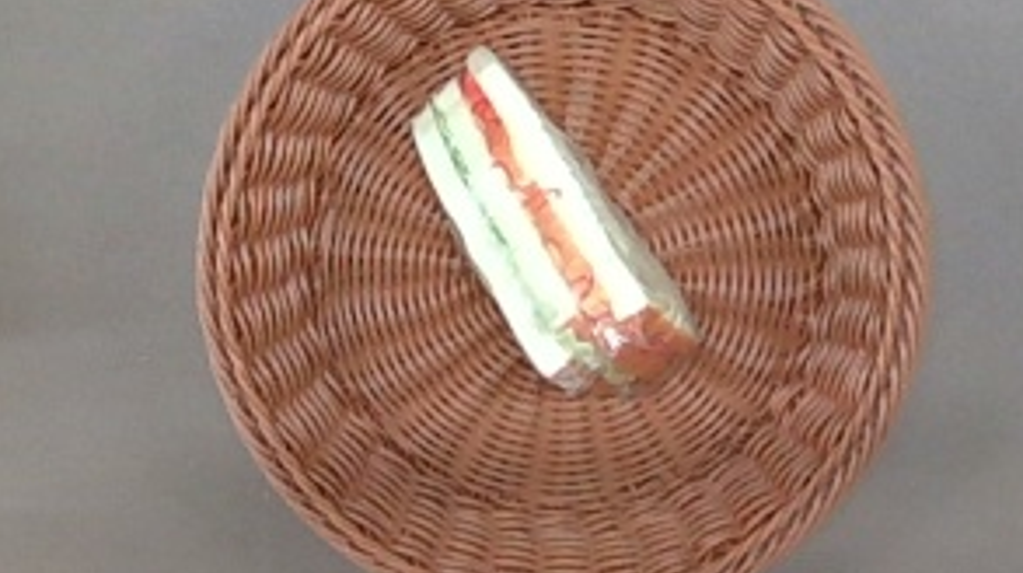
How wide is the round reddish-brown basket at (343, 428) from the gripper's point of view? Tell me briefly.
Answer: Measured across, the round reddish-brown basket at (343, 428) comes to 0.291 metres.
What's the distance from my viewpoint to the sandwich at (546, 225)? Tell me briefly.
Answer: In this image, the depth of the sandwich at (546, 225) is roughly 0.492 metres.
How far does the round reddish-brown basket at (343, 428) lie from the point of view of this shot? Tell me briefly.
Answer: The estimated depth of the round reddish-brown basket at (343, 428) from the camera is 0.594 metres.
